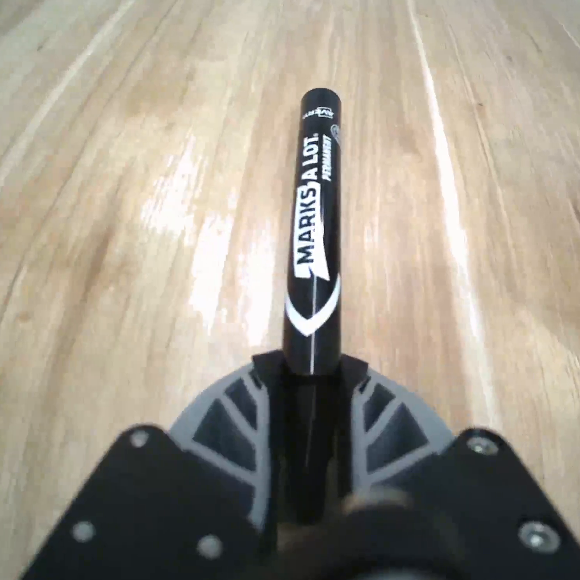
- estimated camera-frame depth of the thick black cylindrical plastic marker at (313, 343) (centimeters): 11
